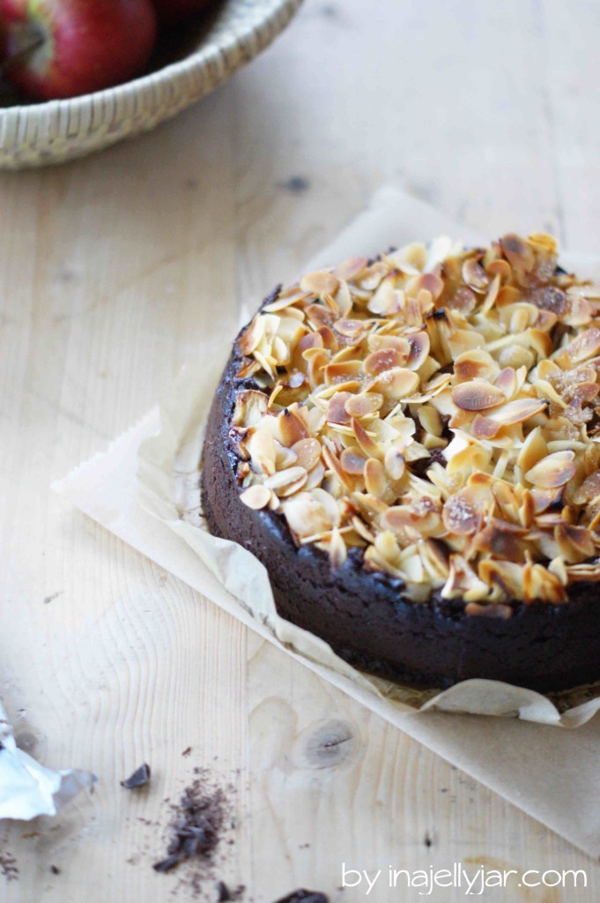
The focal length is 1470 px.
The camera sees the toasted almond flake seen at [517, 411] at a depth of 542mm.
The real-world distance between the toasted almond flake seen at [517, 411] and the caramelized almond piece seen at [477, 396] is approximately 16mm.
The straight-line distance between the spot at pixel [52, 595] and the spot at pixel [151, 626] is 41mm.
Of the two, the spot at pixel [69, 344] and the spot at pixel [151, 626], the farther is the spot at pixel [69, 344].
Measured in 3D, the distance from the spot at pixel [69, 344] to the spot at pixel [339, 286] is 140mm.
